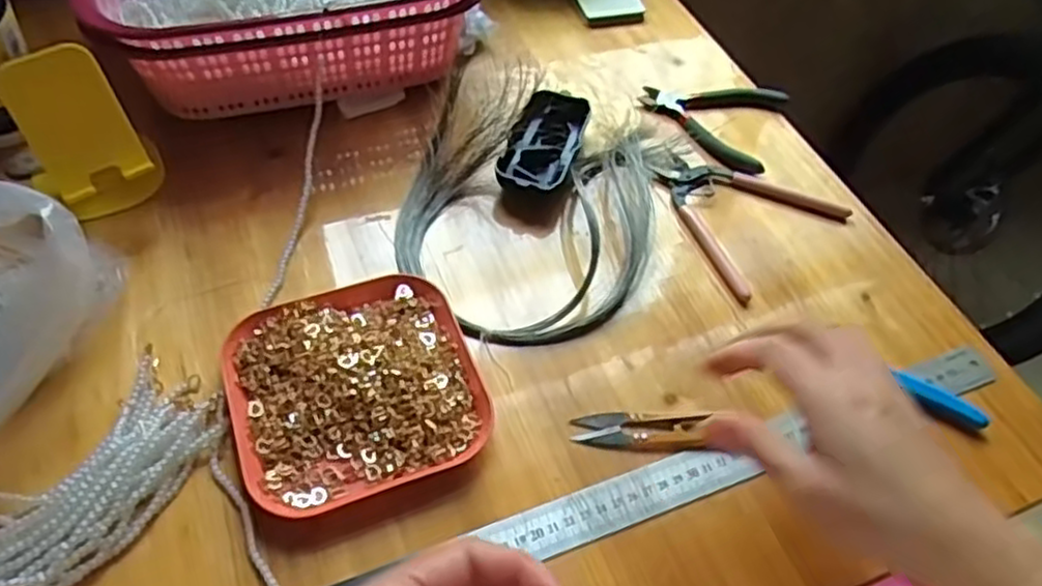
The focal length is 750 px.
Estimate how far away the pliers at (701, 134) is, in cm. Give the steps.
Edges: (638, 99), (789, 97)
Real size across the line of sight ≈ 12.8 cm
Size in the image = √((789 - 638)² + (99 - 97)²) = 151 px
Distance = focal length × real size / size in the image = 750 × 12.8 / 151 = 63.6 cm
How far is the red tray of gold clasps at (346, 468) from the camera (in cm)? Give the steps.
Edges: (232, 432), (470, 353)
Real size across the line of sight ≈ 15.2 cm
Size in the image = √((470 - 232)² + (432 - 353)²) = 251 px
Distance = focal length × real size / size in the image = 750 × 15.2 / 251 = 45.4 cm
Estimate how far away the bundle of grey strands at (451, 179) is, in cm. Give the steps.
Edges: (546, 80), (460, 323)
Real size across the line of sight ≈ 18.9 cm
Size in the image = √((546 - 460)² + (323 - 80)²) = 258 px
Distance = focal length × real size / size in the image = 750 × 18.9 / 258 = 54.9 cm
